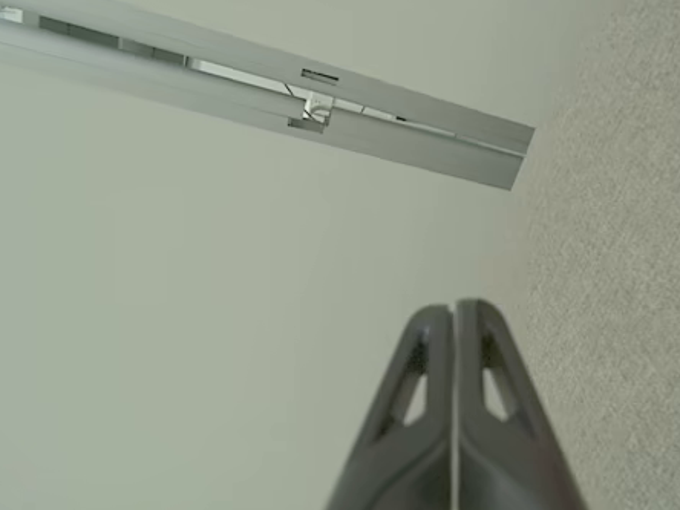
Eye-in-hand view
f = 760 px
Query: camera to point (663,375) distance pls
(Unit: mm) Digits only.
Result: 237
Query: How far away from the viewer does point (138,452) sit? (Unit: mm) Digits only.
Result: 994
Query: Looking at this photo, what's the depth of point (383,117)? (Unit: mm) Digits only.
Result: 754
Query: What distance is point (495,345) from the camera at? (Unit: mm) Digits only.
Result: 96
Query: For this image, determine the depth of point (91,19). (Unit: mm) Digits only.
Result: 708
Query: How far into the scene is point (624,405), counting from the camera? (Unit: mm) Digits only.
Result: 257
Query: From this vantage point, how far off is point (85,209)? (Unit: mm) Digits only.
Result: 809
